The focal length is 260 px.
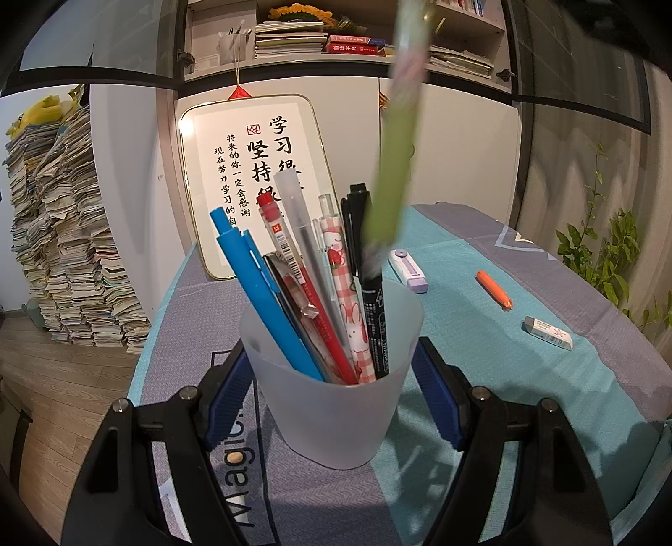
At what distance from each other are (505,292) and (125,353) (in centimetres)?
125.1

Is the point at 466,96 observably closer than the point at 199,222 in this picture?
No

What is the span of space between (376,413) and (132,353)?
45.19 inches

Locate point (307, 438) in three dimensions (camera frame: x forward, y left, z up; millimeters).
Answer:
(102, 14, -77)

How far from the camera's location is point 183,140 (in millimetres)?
253

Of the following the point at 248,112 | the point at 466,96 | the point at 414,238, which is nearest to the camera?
the point at 248,112

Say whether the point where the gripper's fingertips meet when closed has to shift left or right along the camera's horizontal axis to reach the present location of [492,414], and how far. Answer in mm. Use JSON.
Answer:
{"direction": "right", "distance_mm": 48}

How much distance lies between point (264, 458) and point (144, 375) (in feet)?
0.442

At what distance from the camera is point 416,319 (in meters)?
0.107

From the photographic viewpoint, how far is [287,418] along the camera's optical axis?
9.8 cm

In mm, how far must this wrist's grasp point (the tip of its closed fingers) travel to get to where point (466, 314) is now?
165

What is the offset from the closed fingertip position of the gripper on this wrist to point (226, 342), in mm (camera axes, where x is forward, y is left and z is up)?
(78, 99, -26)

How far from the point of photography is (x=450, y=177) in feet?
2.240

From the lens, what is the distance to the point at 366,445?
0.106 meters

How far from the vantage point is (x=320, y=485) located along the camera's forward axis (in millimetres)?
109

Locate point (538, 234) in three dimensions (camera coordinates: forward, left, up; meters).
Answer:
(0.756, -0.767, 0.154)

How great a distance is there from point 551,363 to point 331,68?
2.361ft

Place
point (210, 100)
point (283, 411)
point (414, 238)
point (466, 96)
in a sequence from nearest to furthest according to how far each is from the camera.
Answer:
point (283, 411) → point (414, 238) → point (210, 100) → point (466, 96)

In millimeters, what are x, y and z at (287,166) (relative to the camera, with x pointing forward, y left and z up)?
(318, 66, 143)

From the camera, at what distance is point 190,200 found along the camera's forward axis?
26.8 cm

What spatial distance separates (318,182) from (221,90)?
0.419 metres

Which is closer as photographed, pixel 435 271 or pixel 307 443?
pixel 307 443

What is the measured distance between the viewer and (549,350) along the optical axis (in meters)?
0.178

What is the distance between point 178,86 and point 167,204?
0.315 meters

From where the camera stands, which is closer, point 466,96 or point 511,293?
point 511,293

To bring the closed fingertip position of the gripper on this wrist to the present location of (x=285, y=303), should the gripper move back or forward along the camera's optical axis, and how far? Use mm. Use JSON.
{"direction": "back", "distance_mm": 37}

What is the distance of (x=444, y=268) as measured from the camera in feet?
1.005
